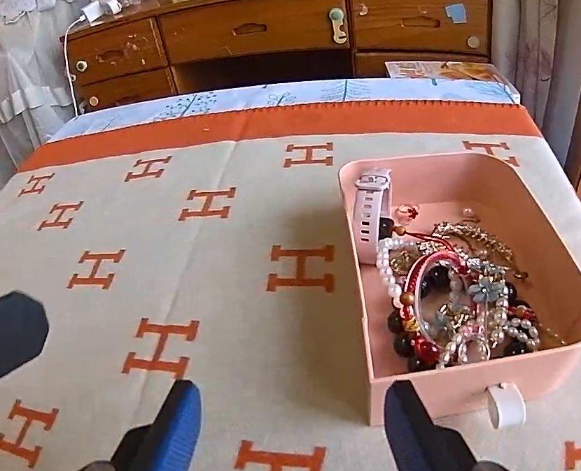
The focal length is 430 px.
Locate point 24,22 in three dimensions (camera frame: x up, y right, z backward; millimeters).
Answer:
(708, -841, -1056)

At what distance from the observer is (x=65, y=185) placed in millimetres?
451

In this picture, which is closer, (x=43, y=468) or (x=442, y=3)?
(x=43, y=468)

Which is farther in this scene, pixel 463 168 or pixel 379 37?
pixel 379 37

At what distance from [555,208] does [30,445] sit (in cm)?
42.4

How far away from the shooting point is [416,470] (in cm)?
8.1

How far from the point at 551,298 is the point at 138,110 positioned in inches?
22.42

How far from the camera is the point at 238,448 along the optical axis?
0.203 metres

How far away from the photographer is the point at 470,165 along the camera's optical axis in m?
0.299

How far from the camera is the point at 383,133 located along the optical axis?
1.370 feet

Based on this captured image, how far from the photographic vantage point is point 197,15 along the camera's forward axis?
979mm

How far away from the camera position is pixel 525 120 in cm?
41.2

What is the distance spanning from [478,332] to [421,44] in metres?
0.901

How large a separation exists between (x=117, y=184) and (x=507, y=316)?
38.5 cm

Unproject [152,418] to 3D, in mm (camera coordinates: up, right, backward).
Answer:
(-104, -80, -222)

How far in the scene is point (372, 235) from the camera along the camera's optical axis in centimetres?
25.2

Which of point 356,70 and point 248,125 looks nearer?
point 248,125

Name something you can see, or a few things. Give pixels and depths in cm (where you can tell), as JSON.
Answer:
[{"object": "white watch band", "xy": [372, 209]}, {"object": "pink drawer tray", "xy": [437, 388], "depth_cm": 17.6}, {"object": "wooden desk", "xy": [277, 35], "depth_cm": 98.1}]
